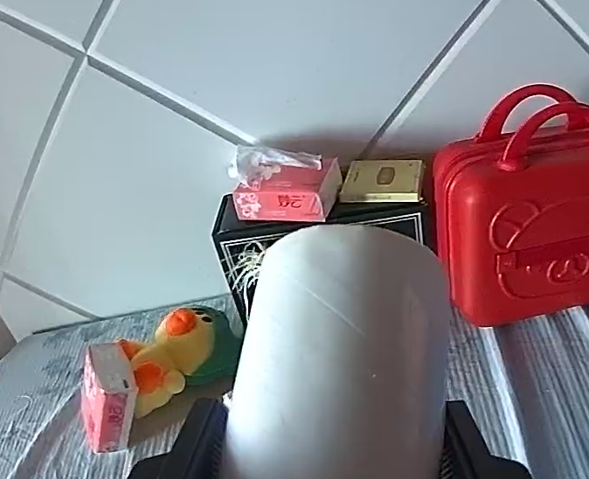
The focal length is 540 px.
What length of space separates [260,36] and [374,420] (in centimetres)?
65.4

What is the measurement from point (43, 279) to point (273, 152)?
469 mm

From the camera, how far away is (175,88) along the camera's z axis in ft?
2.306

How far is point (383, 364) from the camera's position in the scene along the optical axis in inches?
3.98

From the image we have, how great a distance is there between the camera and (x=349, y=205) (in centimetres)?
66.8

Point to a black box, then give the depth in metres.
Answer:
[246, 251], 0.691 metres

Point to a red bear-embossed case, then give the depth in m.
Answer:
[545, 216], 0.582 m

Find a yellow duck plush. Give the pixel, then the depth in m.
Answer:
(178, 357), 0.661 m

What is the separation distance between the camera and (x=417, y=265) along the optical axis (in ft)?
0.379

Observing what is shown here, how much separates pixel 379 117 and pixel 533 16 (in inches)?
10.65

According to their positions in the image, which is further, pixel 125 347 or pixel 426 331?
pixel 125 347

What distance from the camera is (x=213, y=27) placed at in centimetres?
66.3

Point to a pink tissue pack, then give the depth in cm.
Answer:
(108,406), 57.6 cm

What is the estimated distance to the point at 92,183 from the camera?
2.518 ft

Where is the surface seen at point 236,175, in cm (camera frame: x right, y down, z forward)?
(-7.3, -8.1, 67.5)

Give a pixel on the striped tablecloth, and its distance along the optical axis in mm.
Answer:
(571, 382), 573 mm

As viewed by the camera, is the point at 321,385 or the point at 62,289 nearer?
the point at 321,385

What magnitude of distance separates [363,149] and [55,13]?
0.476 m

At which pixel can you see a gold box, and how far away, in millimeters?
(384, 181), 685 millimeters

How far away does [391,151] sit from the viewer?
0.767 metres

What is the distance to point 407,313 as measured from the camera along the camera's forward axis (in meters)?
0.109

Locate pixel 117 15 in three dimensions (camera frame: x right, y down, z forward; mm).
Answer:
(-235, -297, 644)

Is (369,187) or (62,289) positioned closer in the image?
(369,187)
